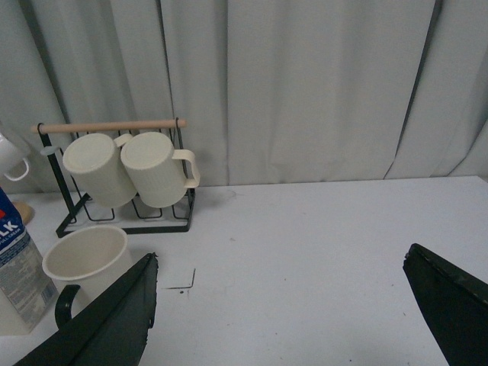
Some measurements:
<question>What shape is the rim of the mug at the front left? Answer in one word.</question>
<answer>Round</answer>
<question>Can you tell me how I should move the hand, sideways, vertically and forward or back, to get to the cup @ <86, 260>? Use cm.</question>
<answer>Left 22.3 cm, down 22.2 cm, forward 22.7 cm.</answer>
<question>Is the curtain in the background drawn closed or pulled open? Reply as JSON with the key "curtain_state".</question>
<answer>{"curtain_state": "closed"}</answer>
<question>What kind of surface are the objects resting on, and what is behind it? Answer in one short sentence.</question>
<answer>The objects are on a plain white tabletop with a pale grey curtain behind it.</answer>
